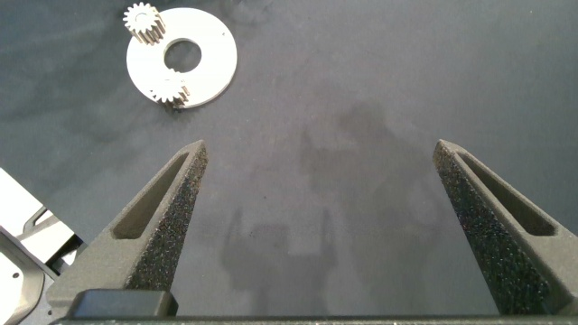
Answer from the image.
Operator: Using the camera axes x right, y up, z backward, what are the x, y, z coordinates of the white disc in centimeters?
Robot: [-13.0, 17.8, -38.2]
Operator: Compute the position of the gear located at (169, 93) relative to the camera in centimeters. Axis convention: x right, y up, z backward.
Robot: [-15.0, 8.4, -35.5]
